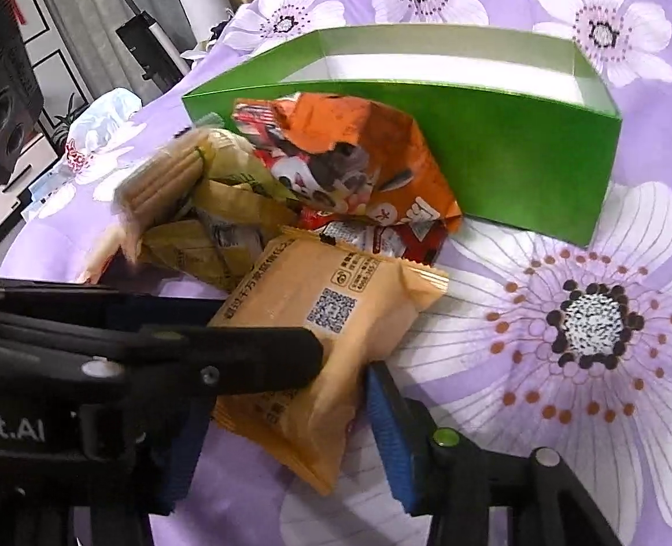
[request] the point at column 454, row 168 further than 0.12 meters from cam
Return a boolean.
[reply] True
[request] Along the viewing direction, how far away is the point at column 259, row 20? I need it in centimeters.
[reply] It's roughly 58.1 centimeters from the lens.
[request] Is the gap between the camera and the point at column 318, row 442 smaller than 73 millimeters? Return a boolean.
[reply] False
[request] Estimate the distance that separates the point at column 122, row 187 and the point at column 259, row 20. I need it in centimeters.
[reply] I'd say 66.3 centimeters.
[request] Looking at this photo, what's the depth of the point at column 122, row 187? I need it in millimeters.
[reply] It's roughly 129 millimeters from the lens.
